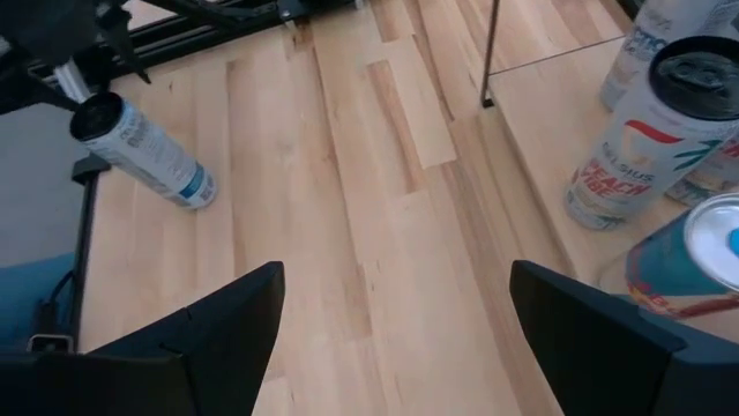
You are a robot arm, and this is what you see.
my fingertips and the white can at pixel (671, 19): how far apart? Answer in inches.
11.9 in
In your own frame, how far and which ways do you need to move to touch the black lid at pixel (694, 68)? Answer in inches.
6.3 in right, 2.2 in up and 4.5 in forward
Tell me whether the blue-tab can at pixel (676, 273) is left or right of the end effector.
right
How much farther forward along the gripper's axis is the blue-tab can at pixel (676, 273) than the fingertips? Answer in inches.
3.0 in
